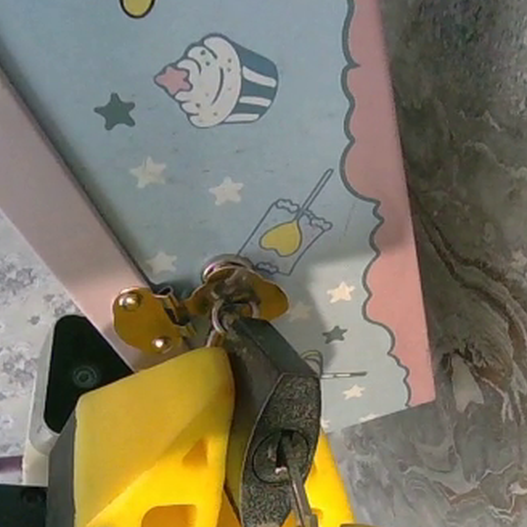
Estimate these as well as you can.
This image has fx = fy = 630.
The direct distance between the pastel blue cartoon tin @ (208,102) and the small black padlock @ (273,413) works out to 5.6 centimeters.
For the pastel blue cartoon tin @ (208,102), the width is 1.6 centimeters.
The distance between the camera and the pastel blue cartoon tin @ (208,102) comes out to 10.9 centimeters.
